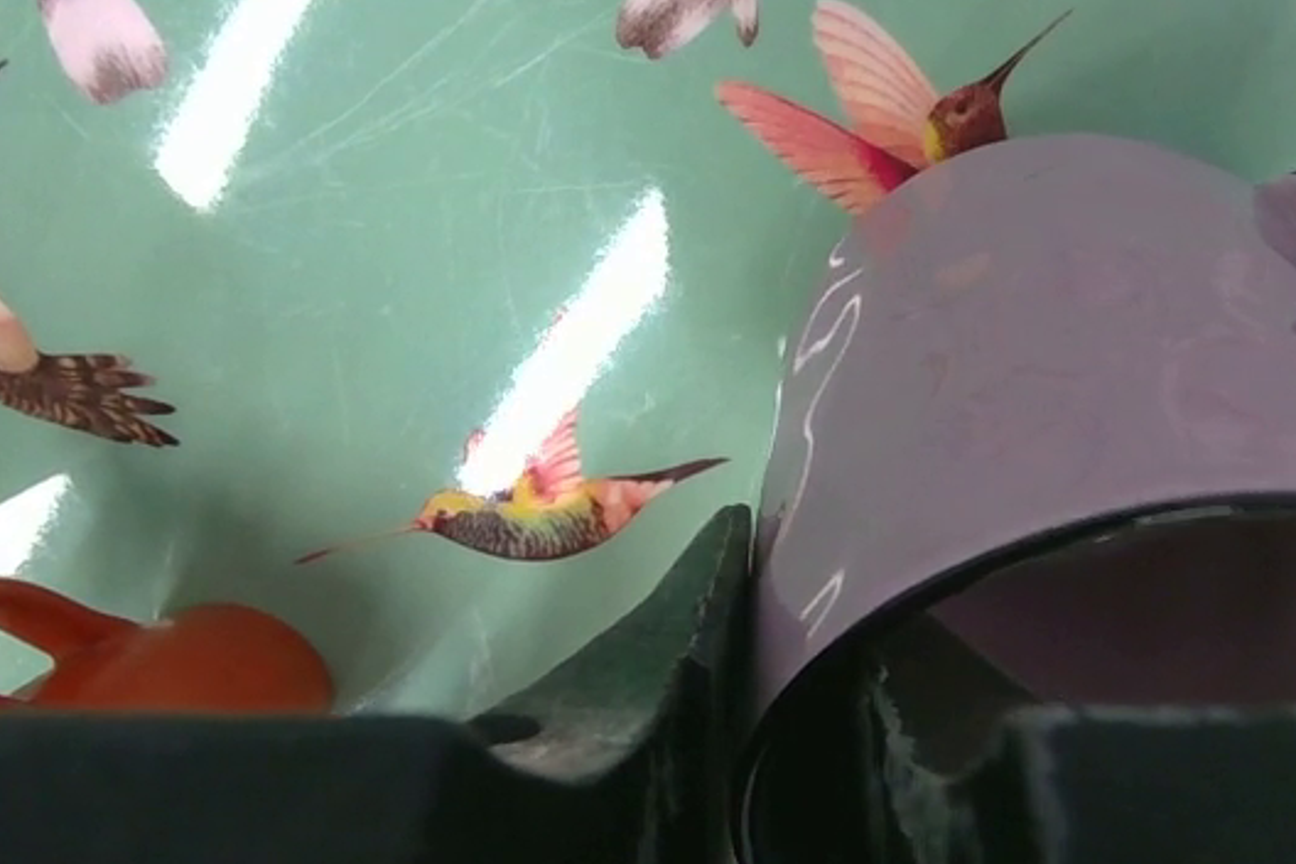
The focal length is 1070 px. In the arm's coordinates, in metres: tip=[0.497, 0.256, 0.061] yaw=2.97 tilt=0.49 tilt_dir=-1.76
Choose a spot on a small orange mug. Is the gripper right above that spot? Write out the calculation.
Small orange mug: pixel (217, 661)
Spot straight below the gripper: (782, 523)
Offset right in the image ≈ -0.102 m
Offset up in the image ≈ -0.042 m
Image right, in the arm's axes = (cos(yaw), sin(yaw)) = (cos(2.97), sin(2.97)) = (-0.985, 0.171)
Image up, in the arm's axes = (-sin(yaw), cos(yaw)) = (-0.171, -0.985)
Move = offset right × image right + offset up × image up = -0.102 × (-0.985, 0.171) + (-0.042) × (-0.171, -0.985) = (0.108, 0.024) m
Goal = tip + move = (0.497, 0.256) + (0.108, 0.024) = (0.605, 0.280) m
Distance to move = √(0.108² + 0.024²) = 0.111 m
Lined up (within 0.02 m)? 0.111 ≥ 0.02, so no
